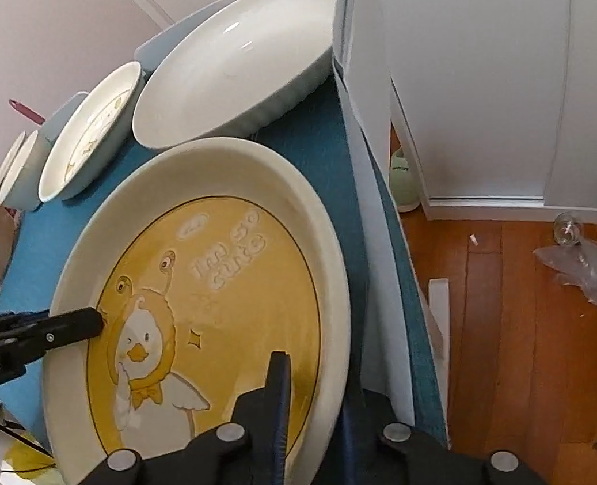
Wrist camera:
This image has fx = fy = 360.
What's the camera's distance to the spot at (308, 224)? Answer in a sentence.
The z-distance from the camera to the spot at (308, 224) is 127 mm.
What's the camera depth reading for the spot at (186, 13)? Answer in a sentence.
The spot at (186, 13) appears at a camera distance of 1084 mm.
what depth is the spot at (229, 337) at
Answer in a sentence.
The range from the camera to the spot at (229, 337) is 152 mm.
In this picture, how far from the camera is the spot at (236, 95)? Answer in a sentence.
From where the picture was taken, the spot at (236, 95) is about 215 mm away.
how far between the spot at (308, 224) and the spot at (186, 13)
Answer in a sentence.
The spot at (186, 13) lies at a distance from the spot at (308, 224) of about 1353 mm.
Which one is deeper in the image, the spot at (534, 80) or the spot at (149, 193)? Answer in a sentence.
Comparing the spot at (534, 80) and the spot at (149, 193), the more distant object is the spot at (534, 80).
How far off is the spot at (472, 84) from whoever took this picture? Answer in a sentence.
Relative to the camera, the spot at (472, 84) sits at a depth of 472 mm.
